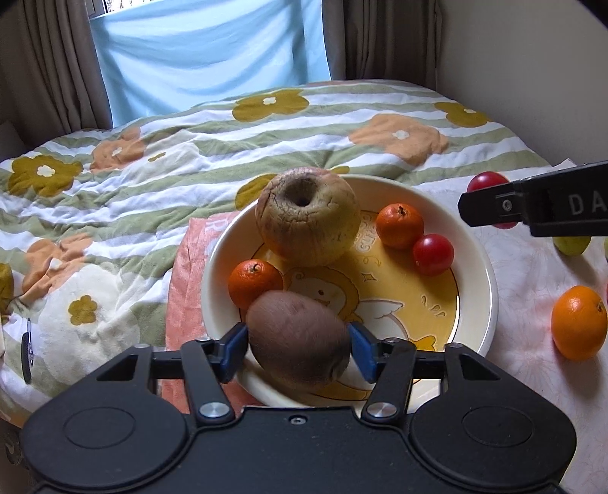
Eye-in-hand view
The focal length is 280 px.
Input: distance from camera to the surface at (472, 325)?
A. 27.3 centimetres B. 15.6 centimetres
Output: B
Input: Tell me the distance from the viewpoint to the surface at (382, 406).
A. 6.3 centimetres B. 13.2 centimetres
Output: A
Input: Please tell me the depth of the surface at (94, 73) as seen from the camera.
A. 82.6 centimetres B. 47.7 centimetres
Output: A
